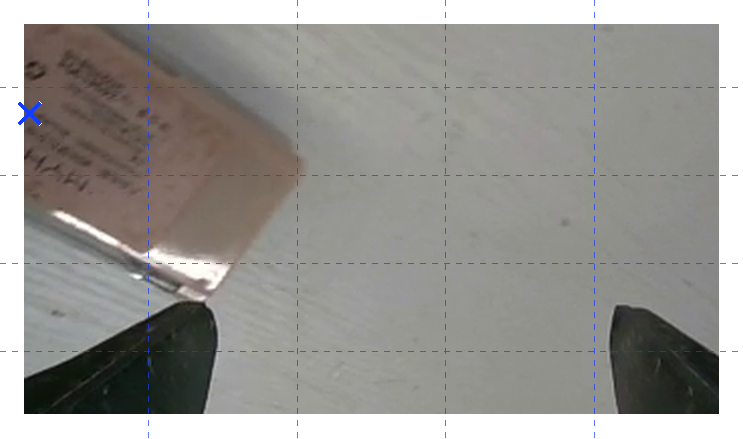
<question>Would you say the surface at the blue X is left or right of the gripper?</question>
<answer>left</answer>
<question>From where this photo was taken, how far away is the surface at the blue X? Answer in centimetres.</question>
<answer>16.5 cm</answer>
